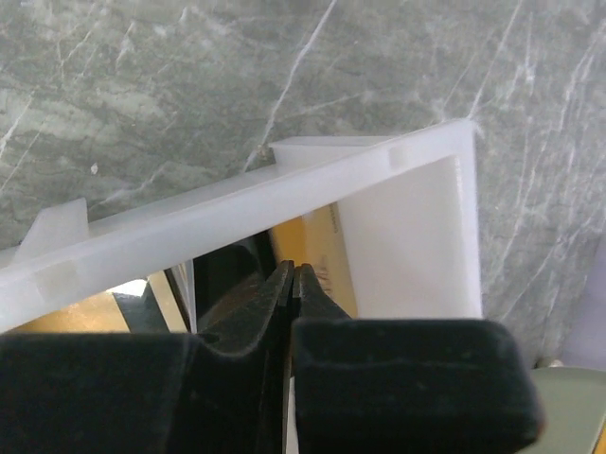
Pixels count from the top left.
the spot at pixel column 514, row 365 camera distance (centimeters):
3.2
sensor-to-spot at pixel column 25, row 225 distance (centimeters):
13.0
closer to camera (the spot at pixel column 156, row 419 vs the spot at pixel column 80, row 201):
spot at pixel column 156, row 419
